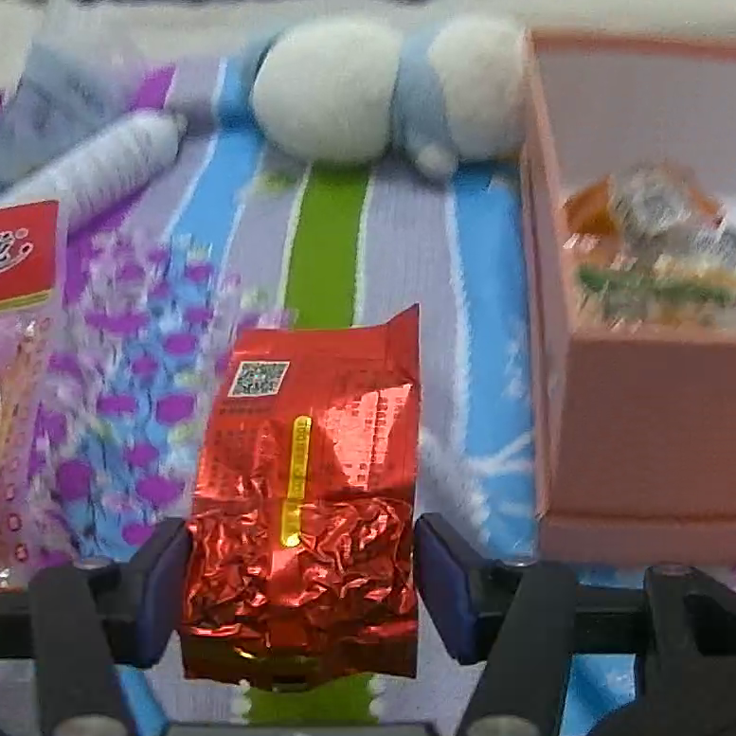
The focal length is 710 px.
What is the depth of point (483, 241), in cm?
42.7
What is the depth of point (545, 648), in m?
0.070
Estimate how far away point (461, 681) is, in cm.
23.3
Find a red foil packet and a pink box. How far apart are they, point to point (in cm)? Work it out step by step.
Red foil packet: pixel (300, 566), depth ≈ 13.0 cm
Pink box: pixel (674, 442), depth ≈ 20.6 cm
Gap in the image plane ≈ 12.3 cm
Depth gap = 20.6 − 13.0 = 7.6 cm
Distance = √(gap in the image plane² + depth gap²) = √(12.3² + 7.6²) = 14.5 cm
